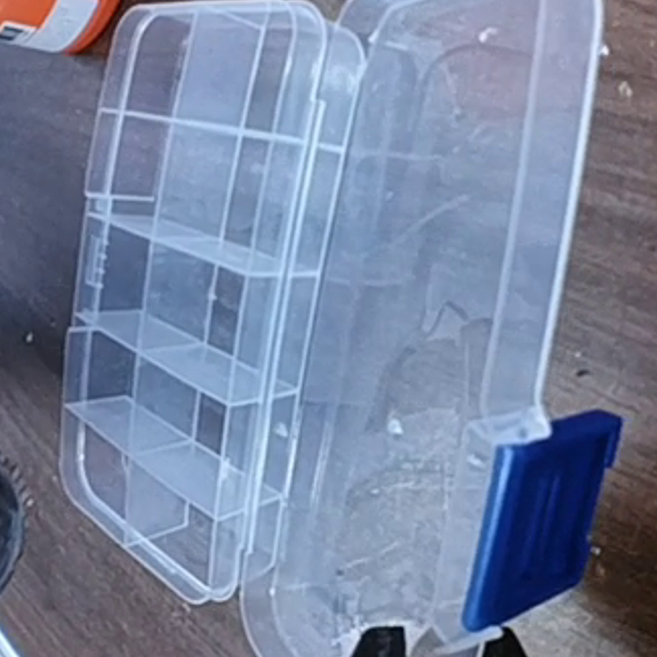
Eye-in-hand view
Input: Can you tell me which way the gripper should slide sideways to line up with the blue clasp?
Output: Right.
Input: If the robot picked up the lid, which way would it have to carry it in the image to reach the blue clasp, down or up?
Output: Down.
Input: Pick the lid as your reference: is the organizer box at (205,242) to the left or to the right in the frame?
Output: Left.
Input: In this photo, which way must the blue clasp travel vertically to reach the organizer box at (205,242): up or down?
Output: Up.
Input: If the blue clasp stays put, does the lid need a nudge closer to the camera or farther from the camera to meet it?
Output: Closer.
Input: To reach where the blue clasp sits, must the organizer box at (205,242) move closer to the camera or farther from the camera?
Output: Closer.
